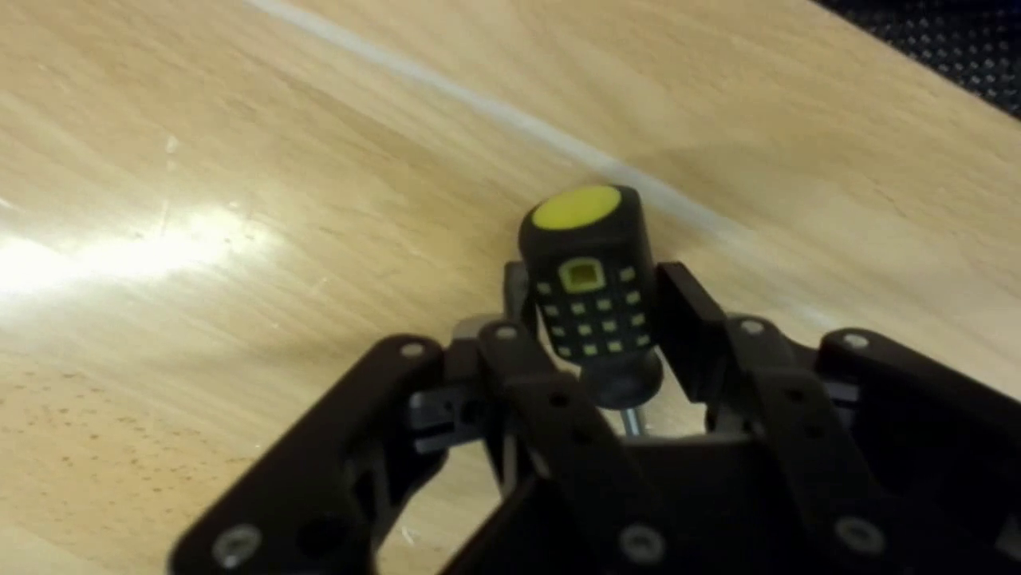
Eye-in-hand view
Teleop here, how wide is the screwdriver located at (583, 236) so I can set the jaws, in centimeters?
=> around 2.9 cm
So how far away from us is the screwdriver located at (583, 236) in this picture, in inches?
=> around 5.8 in
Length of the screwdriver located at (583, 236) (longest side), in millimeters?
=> around 61 mm
